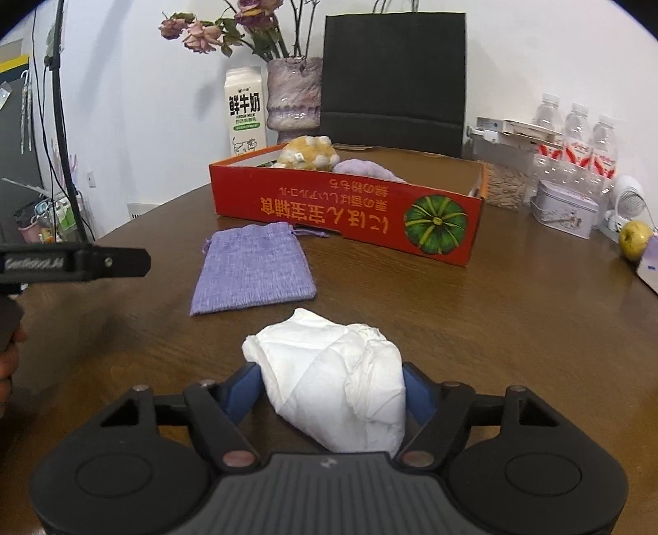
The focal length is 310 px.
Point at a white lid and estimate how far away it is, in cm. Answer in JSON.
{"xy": [554, 190], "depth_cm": 35.8}
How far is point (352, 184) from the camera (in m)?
0.278
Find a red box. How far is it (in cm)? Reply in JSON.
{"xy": [430, 216], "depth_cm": 26.0}
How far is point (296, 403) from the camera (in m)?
0.123
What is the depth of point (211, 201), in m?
0.456
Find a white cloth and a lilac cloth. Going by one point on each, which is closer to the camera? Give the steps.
White cloth: pixel (334, 380), depth: about 12.5 cm
Lilac cloth: pixel (252, 266), depth: about 26.5 cm
Comparison: 12.5 < 26.5
Answer: white cloth
